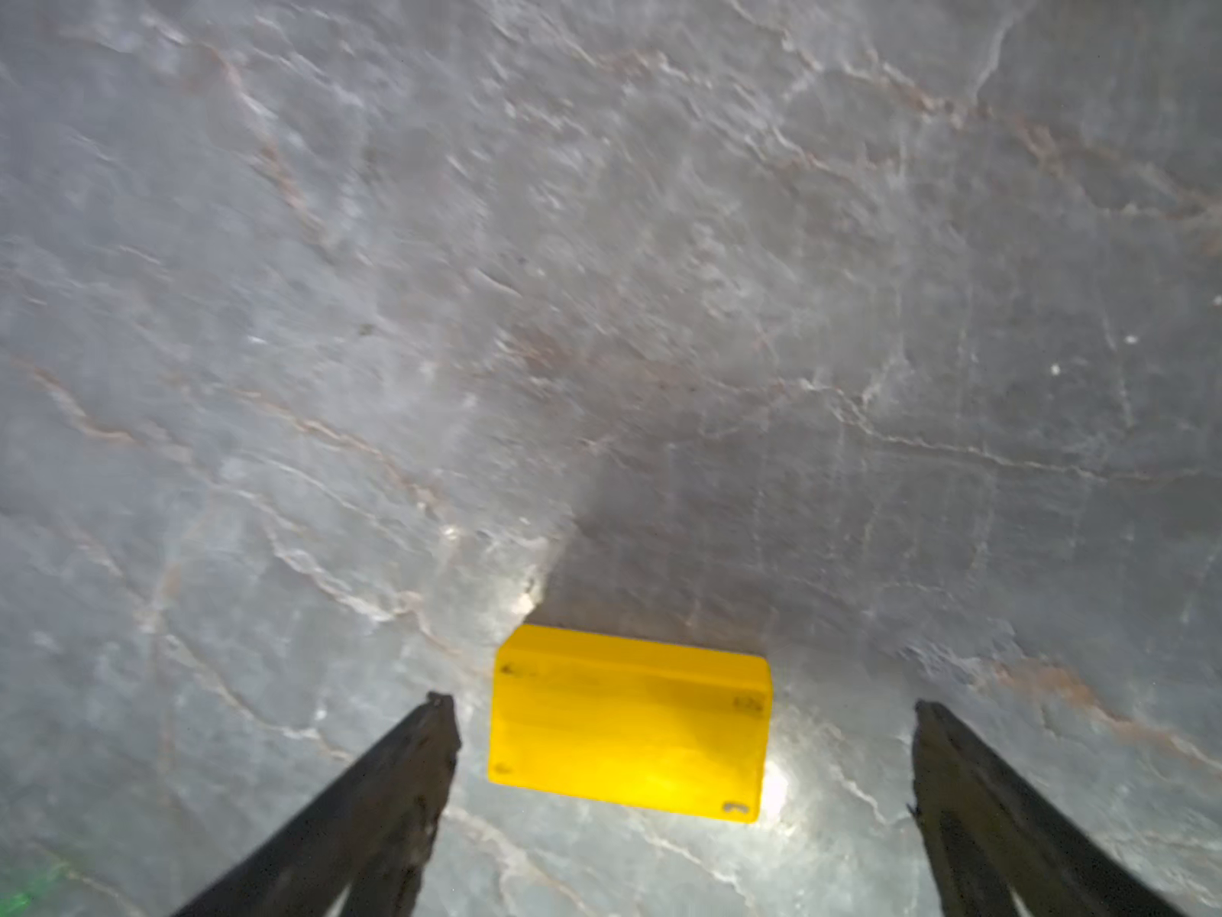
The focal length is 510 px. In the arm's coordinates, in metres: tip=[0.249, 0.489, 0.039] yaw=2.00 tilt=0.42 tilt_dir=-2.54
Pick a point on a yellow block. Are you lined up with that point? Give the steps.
Yellow block: pixel (628, 719)
Where the gripper would land: (675, 719)
Gap right in the image ≈ -0.010 m
Gap up in the image ≈ -0.001 m
Image right, in the arm's axes = (cos(yaw), sin(yaw)) = (cos(2.00), sin(2.00)) = (-0.416, 0.909)
Image up, in the arm's axes = (-sin(yaw), cos(yaw)) = (-0.909, -0.416)
Move = gap right × image right + gap up × image up = -0.010 × (-0.416, 0.909) + (-0.001) × (-0.909, -0.416) = (0.005, -0.009) m
Goal = tip + move = (0.249, 0.489) + (0.005, -0.009) = (0.254, 0.480) m
Length of the move = √(0.005² + (-0.009)²) = 0.010 m
Lined up (within 0.02 m)? 0.010 < 0.02, so yes
